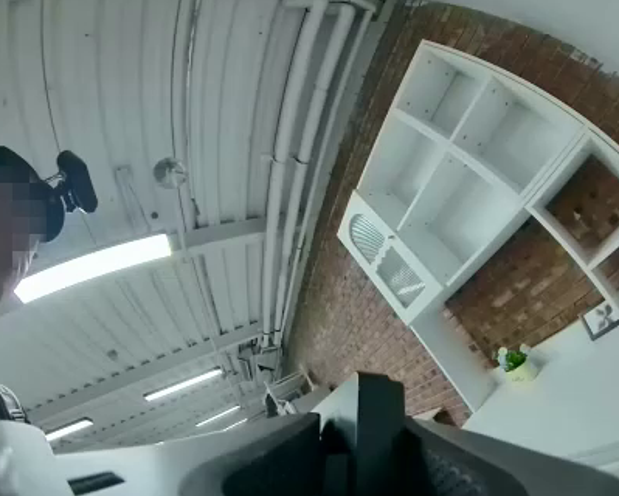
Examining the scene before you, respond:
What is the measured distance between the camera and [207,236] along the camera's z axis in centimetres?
210.9

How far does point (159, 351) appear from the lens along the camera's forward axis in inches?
121.59

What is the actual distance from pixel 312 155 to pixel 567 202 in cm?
156.9

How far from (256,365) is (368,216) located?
394.8cm

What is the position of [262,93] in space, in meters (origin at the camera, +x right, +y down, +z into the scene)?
(-0.357, -1.089, 1.619)

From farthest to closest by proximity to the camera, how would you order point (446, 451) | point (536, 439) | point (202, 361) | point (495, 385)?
point (202, 361), point (495, 385), point (536, 439), point (446, 451)

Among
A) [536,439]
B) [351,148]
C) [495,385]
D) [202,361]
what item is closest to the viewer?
[536,439]

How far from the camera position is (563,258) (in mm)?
579

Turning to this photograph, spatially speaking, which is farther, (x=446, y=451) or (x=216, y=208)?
(x=216, y=208)

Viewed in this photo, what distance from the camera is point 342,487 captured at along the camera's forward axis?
0.062 m

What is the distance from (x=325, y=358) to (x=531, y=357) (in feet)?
7.903

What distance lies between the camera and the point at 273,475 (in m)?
0.057

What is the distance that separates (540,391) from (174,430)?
289.85 inches

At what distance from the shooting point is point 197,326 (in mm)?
3178

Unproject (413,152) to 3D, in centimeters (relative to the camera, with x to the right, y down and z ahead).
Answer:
(48.8, -49.4, 109.1)

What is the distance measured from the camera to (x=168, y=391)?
3081 millimetres

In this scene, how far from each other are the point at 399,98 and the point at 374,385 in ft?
3.490

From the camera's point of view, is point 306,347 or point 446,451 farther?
point 306,347

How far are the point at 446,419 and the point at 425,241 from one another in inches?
49.26

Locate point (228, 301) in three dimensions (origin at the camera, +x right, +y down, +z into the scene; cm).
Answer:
(-110.1, 68.2, 313.1)

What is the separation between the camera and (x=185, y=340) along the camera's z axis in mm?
3238

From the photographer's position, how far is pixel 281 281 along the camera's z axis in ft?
8.499

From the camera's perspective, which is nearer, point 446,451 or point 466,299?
point 446,451
